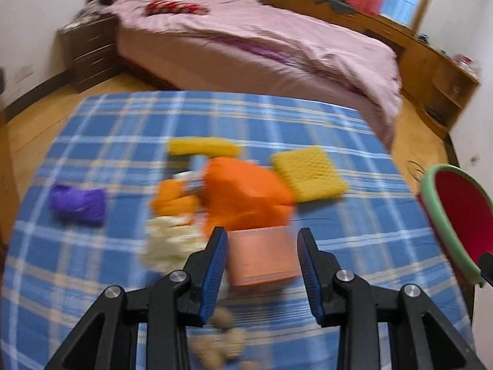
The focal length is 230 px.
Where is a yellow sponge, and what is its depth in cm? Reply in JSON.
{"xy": [308, 173], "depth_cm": 26.9}
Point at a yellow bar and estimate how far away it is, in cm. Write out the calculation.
Position in the image: (201, 148)
Edge pixels: (167, 146), (241, 148)
Size in the image = √((241 - 167)² + (148 - 146)²) = 74 px
Actual size ≈ 7.9 cm
Depth = focal length · actual size / size in the image = 230 · 7.9 / 74 = 24.6 cm
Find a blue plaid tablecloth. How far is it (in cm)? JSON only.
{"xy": [119, 137], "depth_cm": 26.6}
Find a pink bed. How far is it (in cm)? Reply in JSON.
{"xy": [261, 37], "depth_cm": 87.1}
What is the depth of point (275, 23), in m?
1.245
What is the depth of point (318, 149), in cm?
30.5
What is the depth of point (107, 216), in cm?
19.1
